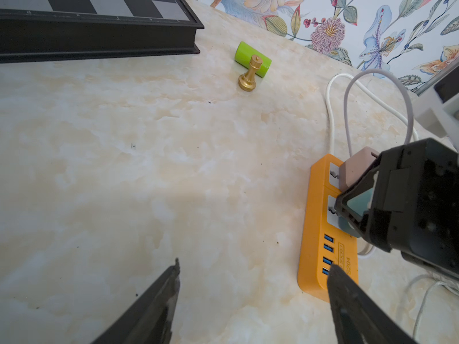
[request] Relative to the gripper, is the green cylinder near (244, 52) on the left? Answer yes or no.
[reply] Yes.
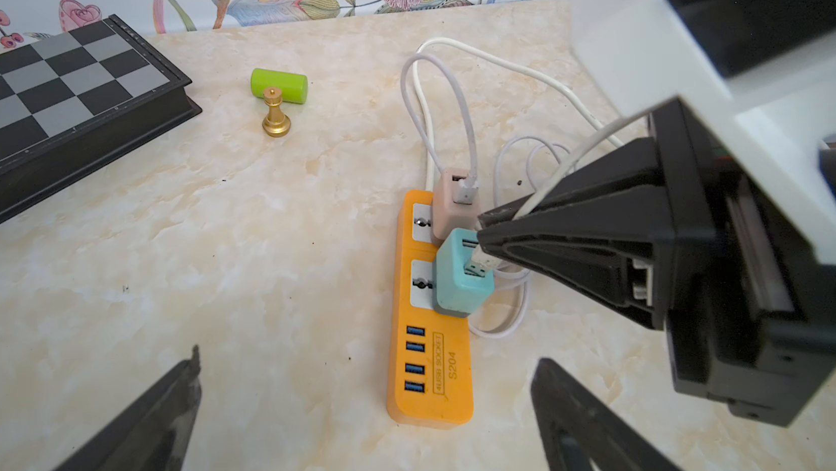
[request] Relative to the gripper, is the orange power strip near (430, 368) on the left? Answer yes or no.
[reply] No.
